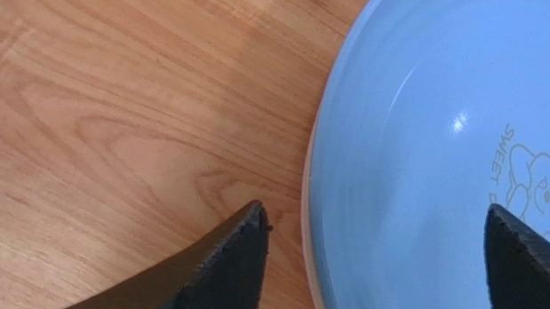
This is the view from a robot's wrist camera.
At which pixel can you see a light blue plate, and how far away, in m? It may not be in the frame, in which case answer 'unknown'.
<522, 166>, 0.209 meters
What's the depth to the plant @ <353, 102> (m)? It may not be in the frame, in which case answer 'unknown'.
unknown
